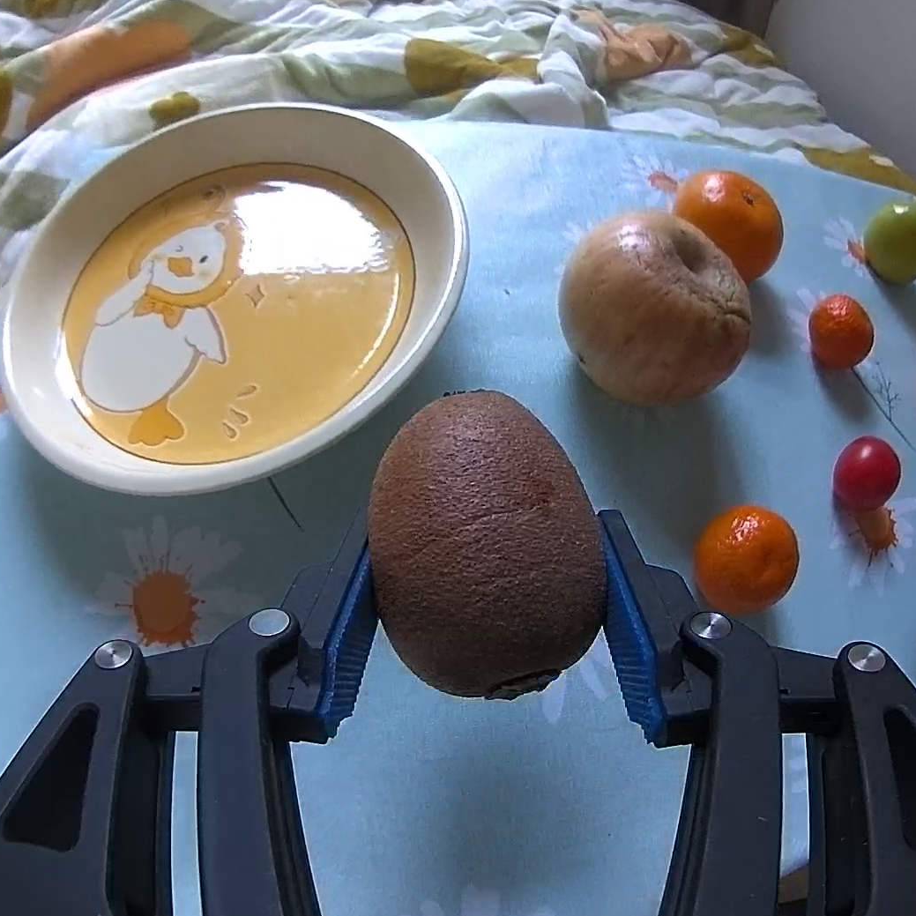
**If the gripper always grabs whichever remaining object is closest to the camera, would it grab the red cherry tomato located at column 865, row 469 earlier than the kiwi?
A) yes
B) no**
B

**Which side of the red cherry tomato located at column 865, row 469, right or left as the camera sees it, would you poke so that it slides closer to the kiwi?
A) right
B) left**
A

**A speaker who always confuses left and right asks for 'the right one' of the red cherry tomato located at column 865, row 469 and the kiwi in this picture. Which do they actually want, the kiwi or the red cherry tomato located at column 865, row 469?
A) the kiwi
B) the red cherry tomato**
A

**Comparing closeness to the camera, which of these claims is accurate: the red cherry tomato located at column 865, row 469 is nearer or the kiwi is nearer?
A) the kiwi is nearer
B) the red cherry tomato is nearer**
A

